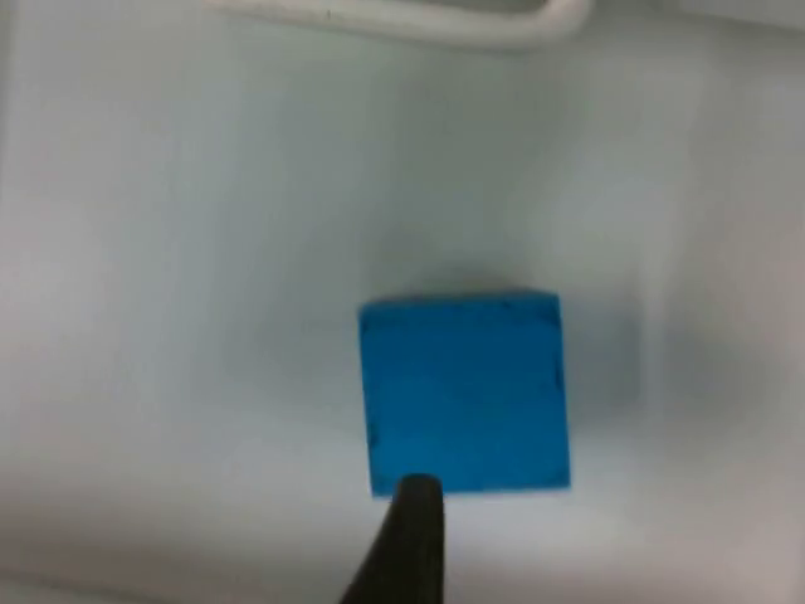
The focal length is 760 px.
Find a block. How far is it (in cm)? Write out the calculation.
Location: (462, 393)
Edges: (363, 401), (563, 389)
Apparent size = √((563 − 363)² + (401 − 389)²) = 200 px
Physical size ≈ 5.1 cm
Distance = focal length × physical size ÷ apparent size = 760 × 5.1 ÷ 200 = 19.4 cm
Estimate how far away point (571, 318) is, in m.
0.247
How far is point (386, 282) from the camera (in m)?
0.248
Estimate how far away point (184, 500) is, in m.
0.246
